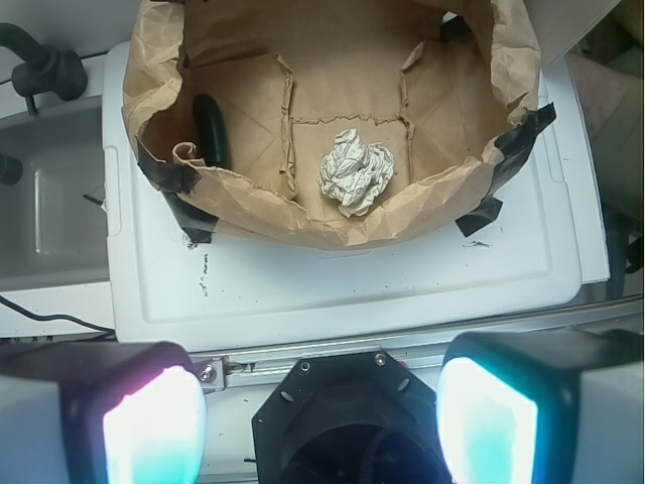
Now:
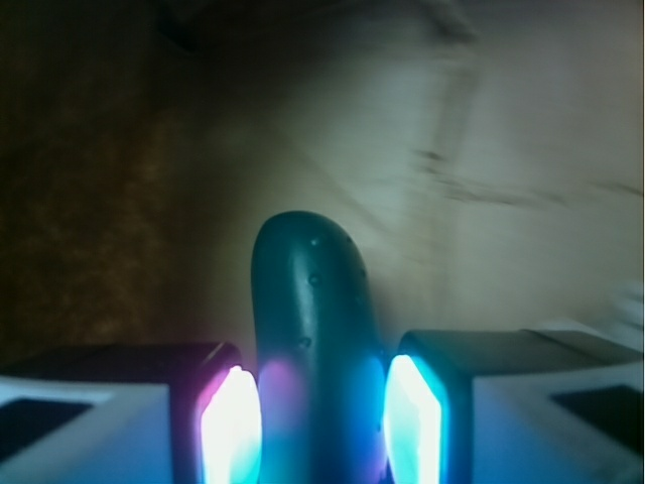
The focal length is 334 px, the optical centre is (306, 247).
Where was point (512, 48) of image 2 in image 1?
[308, 63]
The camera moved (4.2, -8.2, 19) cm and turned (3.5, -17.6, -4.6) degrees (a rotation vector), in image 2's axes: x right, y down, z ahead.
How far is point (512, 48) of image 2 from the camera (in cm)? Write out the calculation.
Same point in image 1: (308, 63)
Lens distortion: too large to triangulate
Depth by eye: about 9.1 cm
